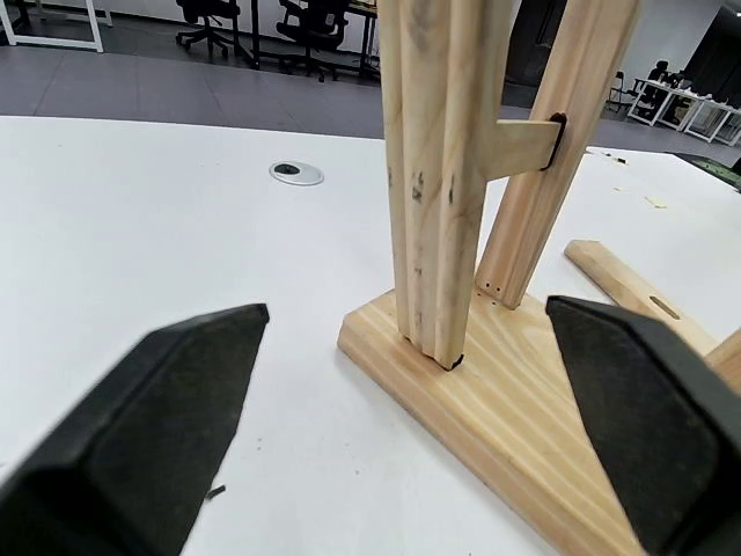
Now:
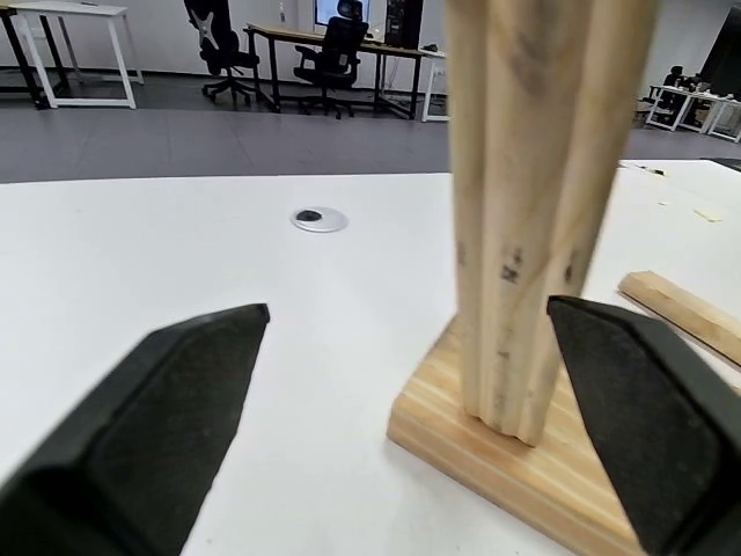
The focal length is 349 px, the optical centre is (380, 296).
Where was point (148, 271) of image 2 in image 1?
[130, 206]
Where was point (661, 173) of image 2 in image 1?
[623, 161]
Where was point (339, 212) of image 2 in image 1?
[317, 168]
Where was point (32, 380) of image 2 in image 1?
[27, 289]
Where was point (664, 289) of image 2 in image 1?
[598, 256]
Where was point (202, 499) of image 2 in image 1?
on the gripper
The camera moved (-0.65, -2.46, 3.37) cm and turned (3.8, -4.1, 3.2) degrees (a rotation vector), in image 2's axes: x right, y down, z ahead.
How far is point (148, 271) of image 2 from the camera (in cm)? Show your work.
Same point in image 1: (130, 206)
Lens distortion: small
Corrected for the turn = (130, 206) rotated by (-3.8, 4.1, -3.2) degrees = (165, 246)
Parallax in y = 246 - 271 = -25 px
Pixels from centre = 246 - 296 = -50 px
Depth = (focal length · move down - pixels from centre · move ahead) / parallax = (349 · (-2.46) - (-50) · 3.37) / (-25) = (-858.54 - (-168.5)) / (-25) = -690.04 / (-25) = 27.6 cm
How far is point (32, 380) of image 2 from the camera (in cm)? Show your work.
Same point in image 1: (27, 289)
Lens distortion: small
Corrected for the turn = (27, 289) rotated by (-3.8, 4.1, -3.2) degrees = (74, 330)
Parallax in y = 330 - 380 = -50 px
Pixels from centre = 330 - 296 = 34 px
Depth = (focal length · move down - pixels from centre · move ahead) / parallax = (349 · (-2.46) - 34 · 3.37) / (-50) = (-858.54 - 114.58) / (-50) = -973.12 / (-50) = 19.5 cm
